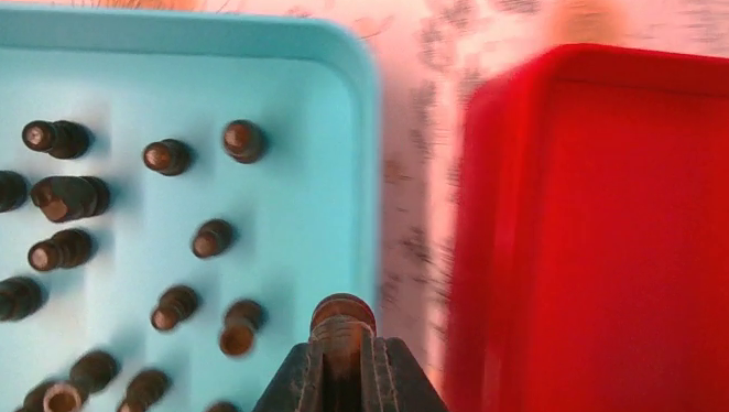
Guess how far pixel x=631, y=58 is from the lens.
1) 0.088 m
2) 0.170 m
2) 0.170 m
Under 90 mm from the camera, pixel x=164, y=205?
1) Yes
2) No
2) No
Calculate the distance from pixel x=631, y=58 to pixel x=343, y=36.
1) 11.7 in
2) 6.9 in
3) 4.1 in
3) 4.1 in
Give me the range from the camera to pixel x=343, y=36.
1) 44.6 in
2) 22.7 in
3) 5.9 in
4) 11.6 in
3) 5.9 in
